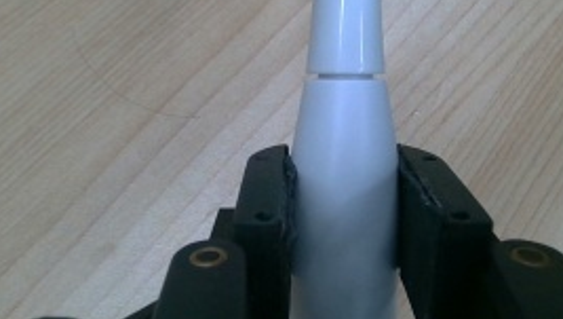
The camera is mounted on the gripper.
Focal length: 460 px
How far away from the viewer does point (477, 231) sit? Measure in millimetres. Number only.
73

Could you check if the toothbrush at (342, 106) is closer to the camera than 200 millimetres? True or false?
True.

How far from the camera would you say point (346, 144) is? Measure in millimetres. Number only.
92

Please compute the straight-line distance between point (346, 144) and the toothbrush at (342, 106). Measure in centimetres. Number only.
0.8

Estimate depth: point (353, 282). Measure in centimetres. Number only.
9.4

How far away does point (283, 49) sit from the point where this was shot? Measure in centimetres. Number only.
16.6

